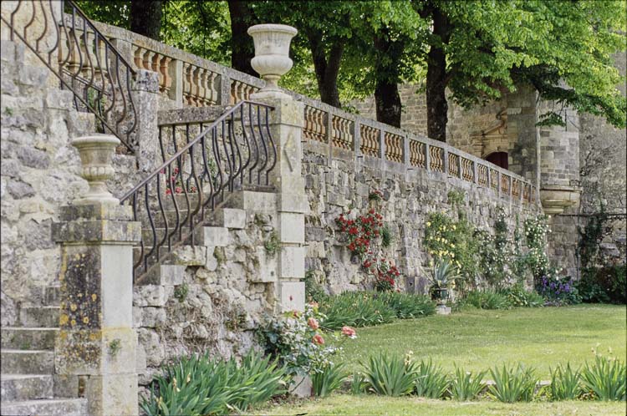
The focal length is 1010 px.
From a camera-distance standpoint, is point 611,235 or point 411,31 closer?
point 411,31

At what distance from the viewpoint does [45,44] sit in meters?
8.69

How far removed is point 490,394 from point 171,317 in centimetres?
321

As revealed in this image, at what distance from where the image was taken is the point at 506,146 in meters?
32.7

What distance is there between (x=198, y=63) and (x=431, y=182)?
1003cm

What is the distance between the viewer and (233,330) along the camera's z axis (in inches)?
368

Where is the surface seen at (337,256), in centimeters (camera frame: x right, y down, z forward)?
(42, 85, 1783)

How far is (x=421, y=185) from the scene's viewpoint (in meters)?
21.6

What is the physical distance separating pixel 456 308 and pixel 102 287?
14880 millimetres

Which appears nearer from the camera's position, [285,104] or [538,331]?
[285,104]

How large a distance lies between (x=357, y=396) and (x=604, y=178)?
92.0 feet

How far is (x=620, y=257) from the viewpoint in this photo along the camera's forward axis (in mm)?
33812

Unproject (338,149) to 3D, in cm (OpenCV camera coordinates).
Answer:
(45, -104, 1777)

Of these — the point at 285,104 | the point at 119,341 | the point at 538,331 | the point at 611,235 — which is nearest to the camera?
the point at 119,341

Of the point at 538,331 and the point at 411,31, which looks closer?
the point at 538,331

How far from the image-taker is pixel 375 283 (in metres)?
19.1

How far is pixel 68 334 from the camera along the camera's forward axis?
718 cm

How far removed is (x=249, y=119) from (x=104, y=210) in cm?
304

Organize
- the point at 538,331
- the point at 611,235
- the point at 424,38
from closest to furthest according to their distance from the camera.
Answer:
the point at 538,331, the point at 424,38, the point at 611,235

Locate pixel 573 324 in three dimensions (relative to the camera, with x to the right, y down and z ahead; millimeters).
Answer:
(4688, 2099, 18203)

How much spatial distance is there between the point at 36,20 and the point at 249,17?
1152 cm

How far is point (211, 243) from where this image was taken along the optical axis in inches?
350

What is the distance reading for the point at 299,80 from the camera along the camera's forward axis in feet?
98.3
